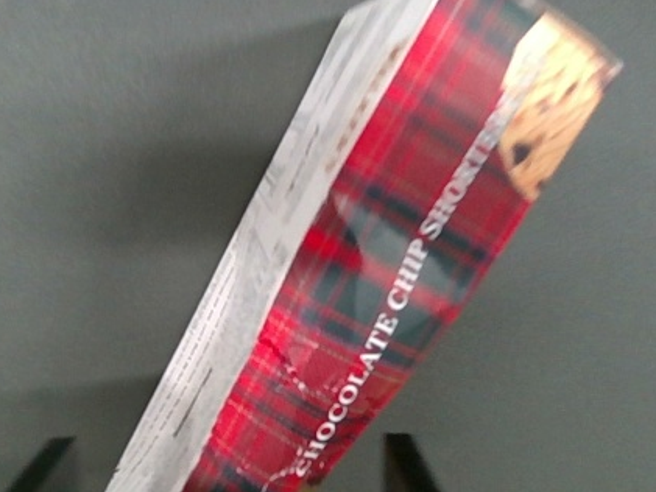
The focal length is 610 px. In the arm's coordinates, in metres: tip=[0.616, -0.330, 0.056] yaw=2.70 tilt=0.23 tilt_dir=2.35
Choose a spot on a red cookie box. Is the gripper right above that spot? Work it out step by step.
Red cookie box: at (393, 291)
Spot straight below the gripper: (225, 444)
Error right in the picture: about 0.029 m
Error up in the picture: about 0.053 m
Picture right, in the arm's axes = (cos(yaw), sin(yaw)) = (cos(2.70), sin(2.70)) = (-0.904, 0.427)
Picture up, in the arm's axes = (-sin(yaw), cos(yaw)) = (-0.427, -0.904)
Move = error right * picture right + error up * picture up = 0.029 * (-0.904, 0.427) + 0.053 * (-0.427, -0.904) = (-0.049, -0.036) m
Target = tip + move = (0.616, -0.330) + (-0.049, -0.036) = (0.567, -0.366) m
Length of the move = sqrt((-0.049)^2 + (-0.036)^2) = 0.061 m
Lined up (within 0.02 m)? 0.061 >= 0.02, so no
